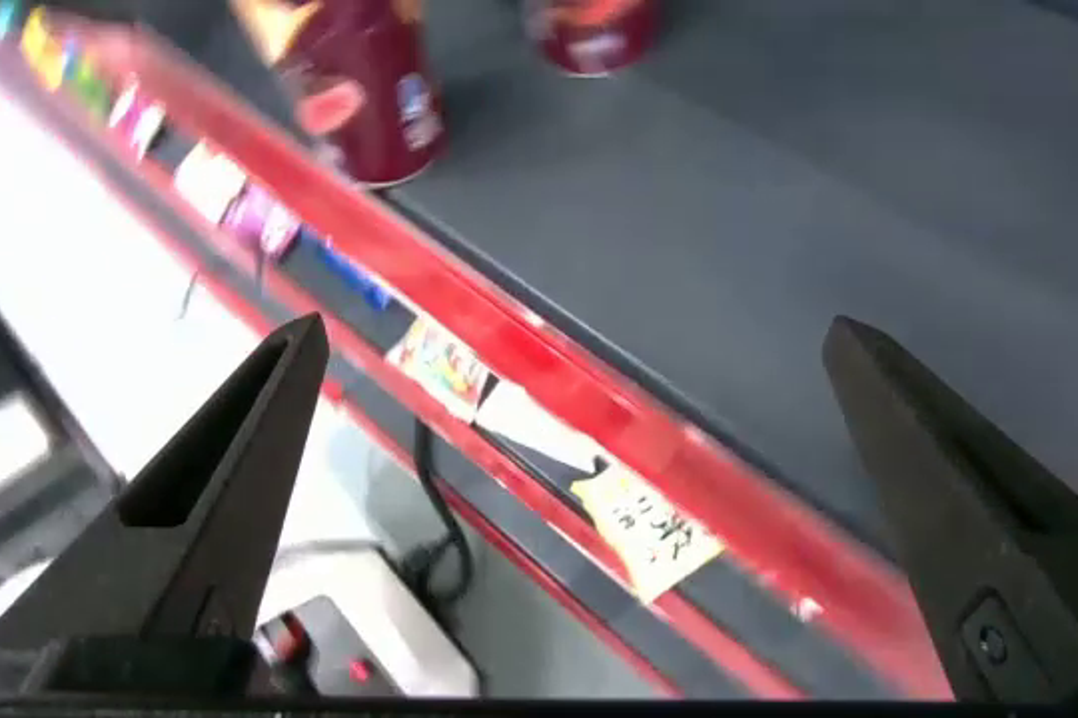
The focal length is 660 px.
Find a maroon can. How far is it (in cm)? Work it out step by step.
Pixel: (593, 36)
Edges: (532, 37), (653, 37)
Size in the image = 653 - 532 = 121 px
True size ~ 6.2 cm
Distance = focal length * true size / size in the image = 660 * 6.2 / 121 = 33.8 cm
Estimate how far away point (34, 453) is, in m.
0.432
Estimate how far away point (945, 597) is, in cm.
8.7
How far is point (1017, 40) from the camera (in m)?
0.319
